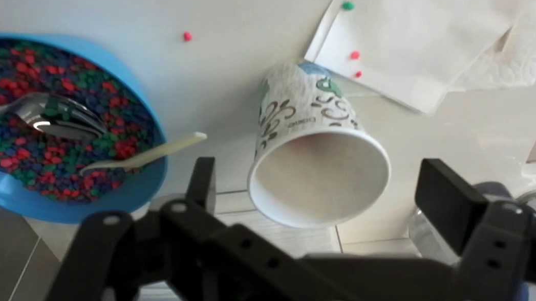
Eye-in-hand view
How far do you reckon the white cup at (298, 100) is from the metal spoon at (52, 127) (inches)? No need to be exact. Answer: roughly 7 inches
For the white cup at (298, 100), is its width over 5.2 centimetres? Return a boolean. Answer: true
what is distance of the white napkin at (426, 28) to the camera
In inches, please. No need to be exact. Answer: roughly 11 inches
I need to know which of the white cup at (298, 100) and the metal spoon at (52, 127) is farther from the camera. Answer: the metal spoon
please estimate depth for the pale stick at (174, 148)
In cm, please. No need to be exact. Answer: roughly 26 centimetres
